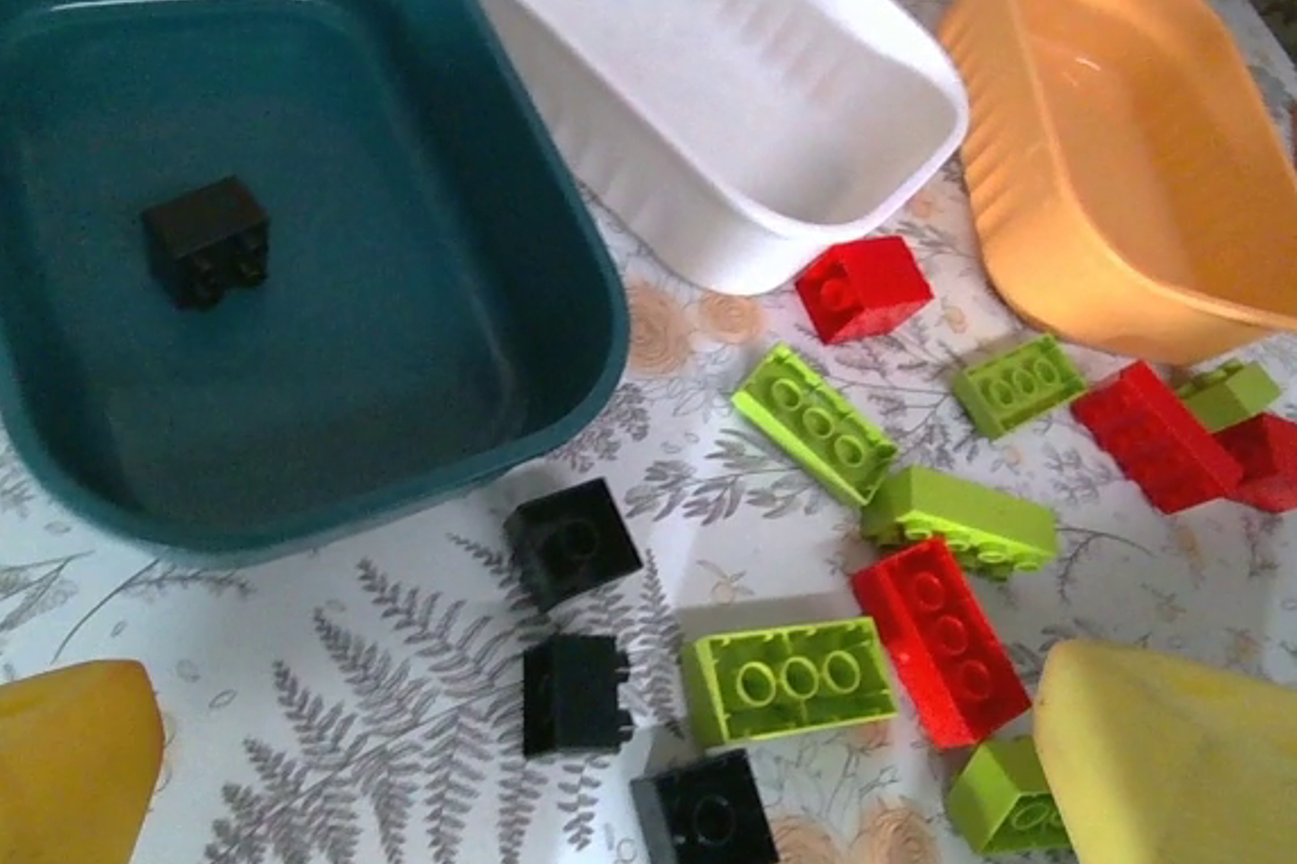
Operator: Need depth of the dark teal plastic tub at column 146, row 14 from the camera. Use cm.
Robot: 32.6 cm
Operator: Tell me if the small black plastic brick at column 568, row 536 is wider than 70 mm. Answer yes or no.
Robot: no
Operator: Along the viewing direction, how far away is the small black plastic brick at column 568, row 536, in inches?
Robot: 10.8 in
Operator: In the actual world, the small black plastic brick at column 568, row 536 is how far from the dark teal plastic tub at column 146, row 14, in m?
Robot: 0.248 m
